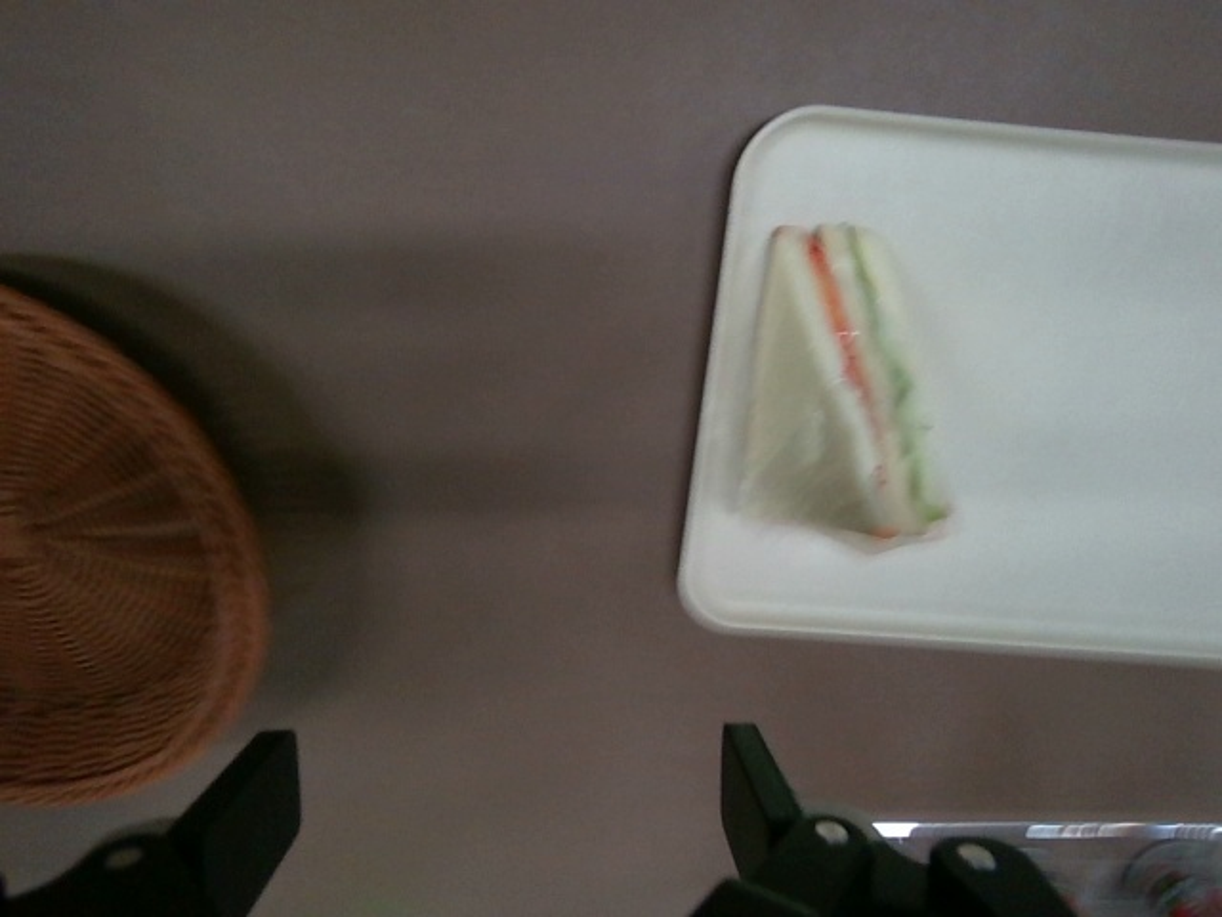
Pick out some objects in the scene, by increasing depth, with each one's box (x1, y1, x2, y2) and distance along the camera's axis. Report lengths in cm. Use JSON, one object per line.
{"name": "wrapped sandwich", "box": [743, 225, 949, 546], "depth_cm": 31.2}
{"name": "white tray", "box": [680, 107, 1222, 663], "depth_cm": 36.0}
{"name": "brown wicker basket", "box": [0, 287, 267, 804], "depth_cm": 39.9}

